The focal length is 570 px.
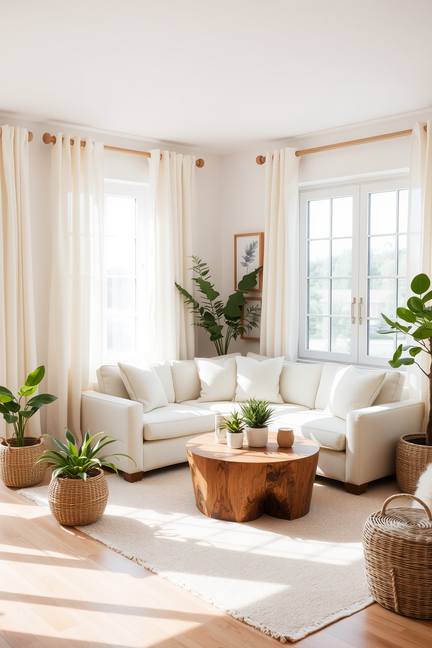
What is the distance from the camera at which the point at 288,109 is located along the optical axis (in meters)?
4.33

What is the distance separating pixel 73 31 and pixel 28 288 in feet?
6.85

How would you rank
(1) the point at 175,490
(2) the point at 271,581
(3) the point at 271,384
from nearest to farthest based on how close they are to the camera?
(2) the point at 271,581 < (1) the point at 175,490 < (3) the point at 271,384

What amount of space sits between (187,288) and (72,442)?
8.06ft

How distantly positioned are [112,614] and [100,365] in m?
2.70

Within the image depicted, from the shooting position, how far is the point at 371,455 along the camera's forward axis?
389cm

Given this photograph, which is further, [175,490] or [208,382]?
[208,382]

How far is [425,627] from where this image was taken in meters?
2.34

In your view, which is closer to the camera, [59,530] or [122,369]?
[59,530]

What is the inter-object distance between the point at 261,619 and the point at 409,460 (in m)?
1.86

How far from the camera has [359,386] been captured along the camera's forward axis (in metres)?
4.18

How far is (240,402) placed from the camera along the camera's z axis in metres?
4.88

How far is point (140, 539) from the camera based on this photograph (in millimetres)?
3170

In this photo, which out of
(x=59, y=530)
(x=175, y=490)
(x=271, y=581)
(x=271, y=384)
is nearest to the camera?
(x=271, y=581)

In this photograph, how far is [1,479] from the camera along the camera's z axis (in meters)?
4.08

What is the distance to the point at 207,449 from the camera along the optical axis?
141 inches

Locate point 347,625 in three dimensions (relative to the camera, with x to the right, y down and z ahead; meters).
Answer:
(0.54, 1.24, 2.35)

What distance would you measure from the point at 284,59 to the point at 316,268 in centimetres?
232

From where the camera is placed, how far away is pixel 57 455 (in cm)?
342

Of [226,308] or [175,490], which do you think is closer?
[175,490]

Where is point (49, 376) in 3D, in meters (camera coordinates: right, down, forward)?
(-1.37, 0.44, 4.69)

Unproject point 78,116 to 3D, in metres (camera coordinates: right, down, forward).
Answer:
(-1.09, -1.65, 4.52)

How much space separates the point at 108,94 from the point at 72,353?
205cm
